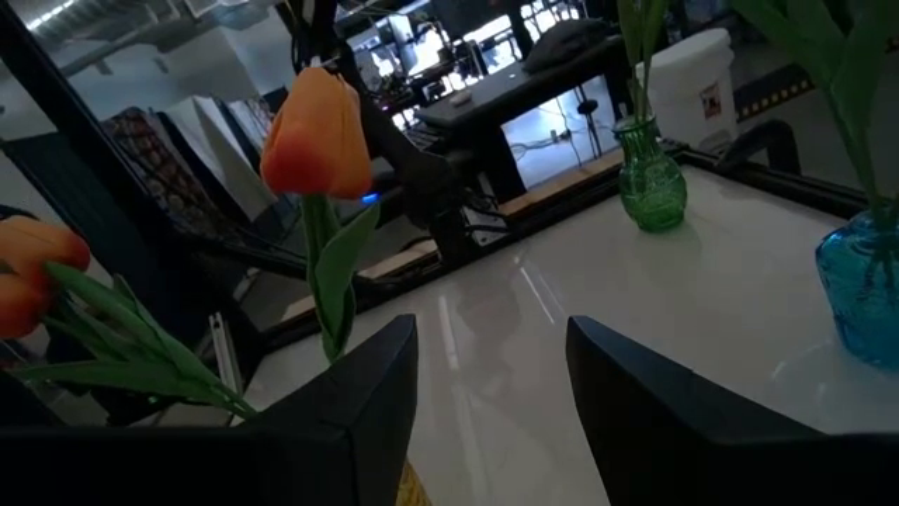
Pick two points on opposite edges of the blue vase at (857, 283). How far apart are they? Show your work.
True size ≈ 9.6 cm
Edges: (857, 215), (857, 356)
Size in the image = 356 - 215 = 141 px
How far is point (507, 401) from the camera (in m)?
0.417
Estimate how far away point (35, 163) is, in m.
2.715
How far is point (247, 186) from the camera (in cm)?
441.9
